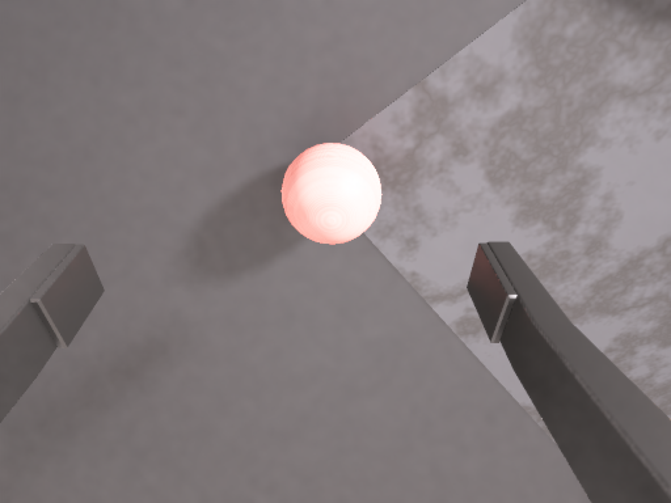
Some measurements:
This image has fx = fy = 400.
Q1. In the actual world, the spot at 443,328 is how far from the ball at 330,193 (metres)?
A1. Roughly 0.134 metres.

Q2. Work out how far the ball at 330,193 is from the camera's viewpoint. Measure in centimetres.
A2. Roughly 14.1 centimetres.

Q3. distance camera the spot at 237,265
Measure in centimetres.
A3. Roughly 20.9 centimetres.

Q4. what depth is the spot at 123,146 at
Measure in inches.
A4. Roughly 6.7 inches.

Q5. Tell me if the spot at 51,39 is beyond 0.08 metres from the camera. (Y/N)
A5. Y.

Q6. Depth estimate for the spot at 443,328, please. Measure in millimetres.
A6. Roughly 237 millimetres.

